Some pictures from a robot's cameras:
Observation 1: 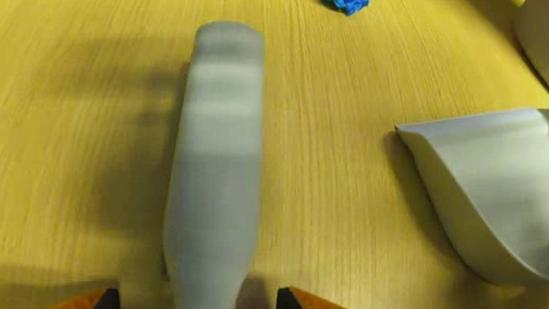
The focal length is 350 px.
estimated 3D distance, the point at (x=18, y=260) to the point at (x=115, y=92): 131 millimetres
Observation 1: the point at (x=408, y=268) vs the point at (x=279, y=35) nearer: the point at (x=408, y=268)
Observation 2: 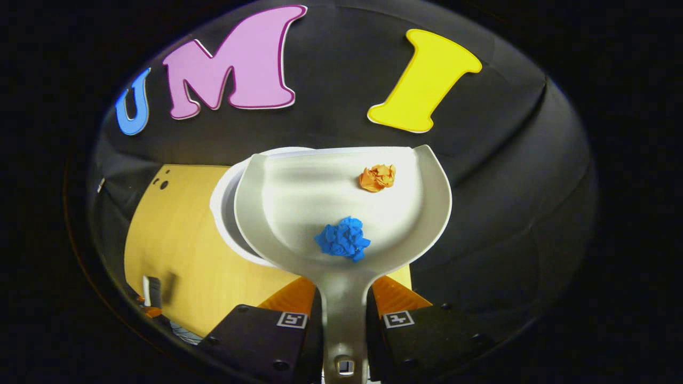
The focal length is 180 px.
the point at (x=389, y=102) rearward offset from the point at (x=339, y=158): 109 millimetres
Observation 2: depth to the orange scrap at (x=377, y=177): 166 millimetres
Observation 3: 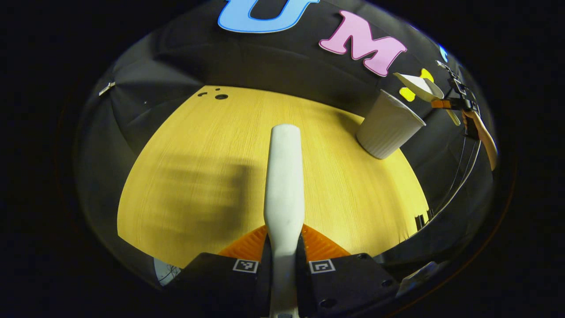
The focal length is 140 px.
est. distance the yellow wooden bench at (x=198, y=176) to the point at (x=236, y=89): 509 millimetres
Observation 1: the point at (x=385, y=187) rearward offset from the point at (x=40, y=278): 72 millimetres
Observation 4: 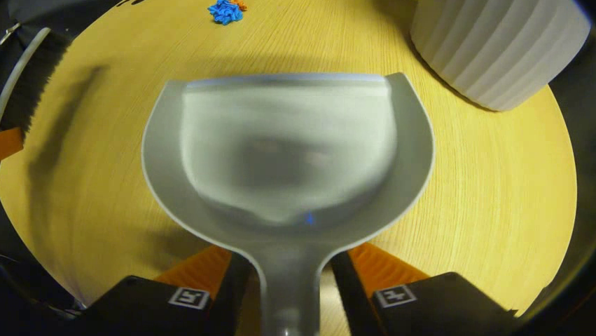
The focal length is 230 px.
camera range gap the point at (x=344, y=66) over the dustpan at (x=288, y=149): 34 millimetres
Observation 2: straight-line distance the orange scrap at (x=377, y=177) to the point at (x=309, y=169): 71 millimetres
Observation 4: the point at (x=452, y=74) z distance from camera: 167 millimetres
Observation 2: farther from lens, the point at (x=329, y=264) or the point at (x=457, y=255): the point at (x=457, y=255)
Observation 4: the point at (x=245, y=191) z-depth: 150 millimetres
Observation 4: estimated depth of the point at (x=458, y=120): 175 millimetres
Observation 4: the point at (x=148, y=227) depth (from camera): 142 millimetres
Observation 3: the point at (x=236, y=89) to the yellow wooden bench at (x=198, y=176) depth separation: 292 millimetres
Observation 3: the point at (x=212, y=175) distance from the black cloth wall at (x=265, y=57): 515 millimetres
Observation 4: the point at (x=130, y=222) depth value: 142 millimetres
